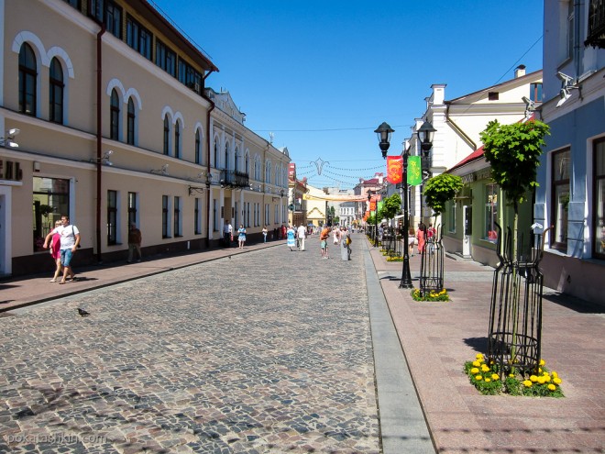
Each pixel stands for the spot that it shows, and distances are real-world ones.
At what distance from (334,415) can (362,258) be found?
68.4 ft

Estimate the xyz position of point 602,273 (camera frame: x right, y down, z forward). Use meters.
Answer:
(5.39, 0.84, 9.23)

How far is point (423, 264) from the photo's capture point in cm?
1124

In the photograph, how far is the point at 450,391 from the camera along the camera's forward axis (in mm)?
4957

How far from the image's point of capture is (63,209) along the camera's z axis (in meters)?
15.5

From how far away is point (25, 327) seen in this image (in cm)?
800

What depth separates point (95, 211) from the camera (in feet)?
56.1

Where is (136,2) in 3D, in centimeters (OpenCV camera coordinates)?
(-630, -850, 1945)

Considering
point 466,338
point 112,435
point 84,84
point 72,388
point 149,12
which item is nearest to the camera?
point 112,435

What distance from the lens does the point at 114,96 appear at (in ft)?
60.9

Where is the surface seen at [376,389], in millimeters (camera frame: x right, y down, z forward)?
(765, 1681, 5324)

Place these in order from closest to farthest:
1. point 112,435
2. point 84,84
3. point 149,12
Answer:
point 112,435 → point 84,84 → point 149,12

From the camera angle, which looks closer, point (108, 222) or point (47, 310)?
point (47, 310)

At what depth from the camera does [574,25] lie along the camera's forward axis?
10.5 m

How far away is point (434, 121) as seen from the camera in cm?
3180

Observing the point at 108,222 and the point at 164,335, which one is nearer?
the point at 164,335

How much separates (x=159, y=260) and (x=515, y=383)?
1691 centimetres

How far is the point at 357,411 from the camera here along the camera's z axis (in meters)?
4.72

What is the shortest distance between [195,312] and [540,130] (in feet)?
22.1

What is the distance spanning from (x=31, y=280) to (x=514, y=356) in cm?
1193

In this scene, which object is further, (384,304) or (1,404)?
(384,304)

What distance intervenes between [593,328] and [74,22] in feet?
52.1

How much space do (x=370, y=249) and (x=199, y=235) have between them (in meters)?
11.3
